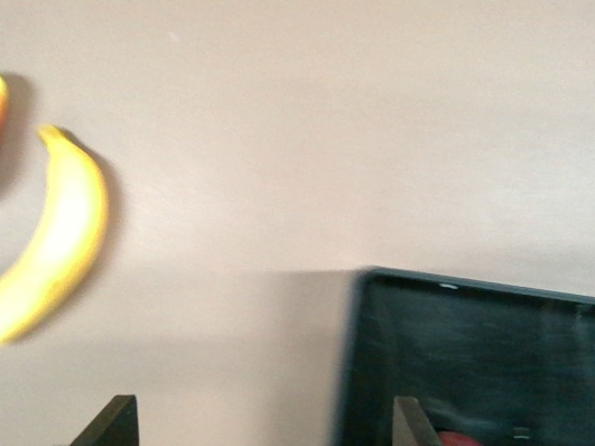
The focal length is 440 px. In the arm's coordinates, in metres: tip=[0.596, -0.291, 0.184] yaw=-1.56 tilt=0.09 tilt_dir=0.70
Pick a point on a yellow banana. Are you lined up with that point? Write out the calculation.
Yellow banana: at (43, 257)
Spot straight below the gripper: (294, 328)
Gap right in the picture ≈ -0.185 m
Gap up in the picture ≈ 0.062 m
Picture right, in the arm's axes = (cos(yaw), sin(yaw)) = (cos(-1.56), sin(-1.56)) = (0.011, -1.000)
Picture up, in the arm's axes = (-sin(yaw), cos(yaw)) = (1.000, 0.011)
Move = gap right · picture right + gap up · picture up = -0.185 · (0.011, -1.000) + 0.062 · (1.000, 0.011) = (0.060, 0.186) m
New position = tip + move = (0.596, -0.291) + (0.060, 0.186) = (0.656, -0.105) m
Distance to move = √(0.060² + 0.186²) = 0.195 m
Lined up (within 0.02 m)? 0.195 ≥ 0.02, so no
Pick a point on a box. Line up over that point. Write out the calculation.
Box: at (491, 300)
Spot straight below the gripper: (294, 328)
Gap right in the picture ≈ 0.154 m
Gap up in the picture ≈ 0.020 m
Picture right, in the arm's axes = (cos(yaw), sin(yaw)) = (cos(-1.56), sin(-1.56)) = (0.011, -1.000)
Picture up, in the arm's axes = (-sin(yaw), cos(yaw)) = (1.000, 0.011)
Move = gap right · picture right + gap up · picture up = 0.154 · (0.011, -1.000) + 0.020 · (1.000, 0.011) = (0.022, -0.154) m
New position = tip + move = (0.596, -0.291) + (0.022, -0.154) = (0.618, -0.445) m
Distance to move = √(0.022² + (-0.154)²) = 0.156 m
Lined up already (within 0.02 m)? 0.156 ≥ 0.02, so no
